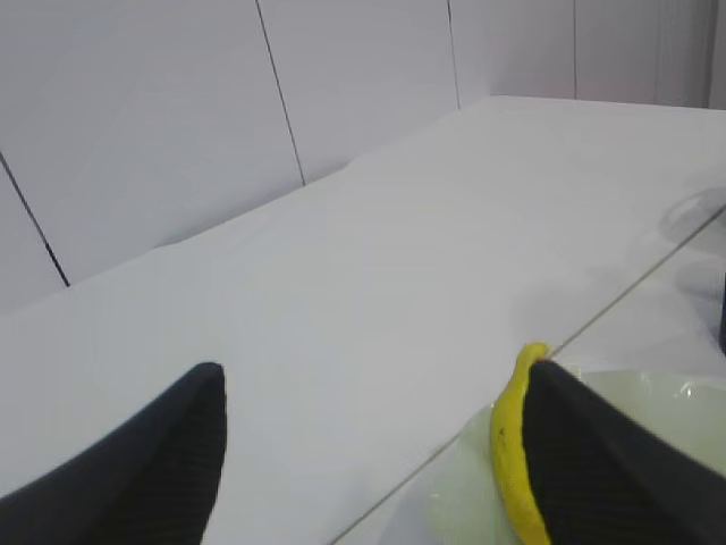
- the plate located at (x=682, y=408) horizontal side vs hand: right
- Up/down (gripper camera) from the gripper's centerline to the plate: down
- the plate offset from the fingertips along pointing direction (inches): 8.2
